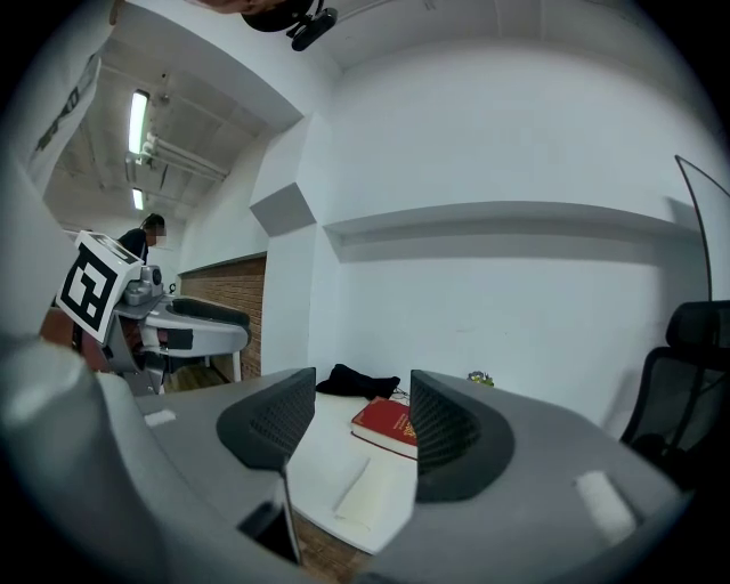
**Question:** Which has the larger depth value, the surface at (215, 221) or the surface at (228, 376)?
**Answer:** The surface at (215, 221).

**Question:** Which has the larger depth value, the surface at (241, 171) or the surface at (366, 184)?
**Answer:** The surface at (241, 171).

**Question:** Which has the larger depth value, the surface at (283, 406) or the surface at (521, 292)?
**Answer:** The surface at (521, 292).

**Question:** What distance separates the surface at (424, 318) from the camera?
**Answer:** 64.9 cm.

**Question:** Give the 3D distance separating the surface at (424, 318) and the surface at (241, 171).
**Answer:** 237.3 cm.

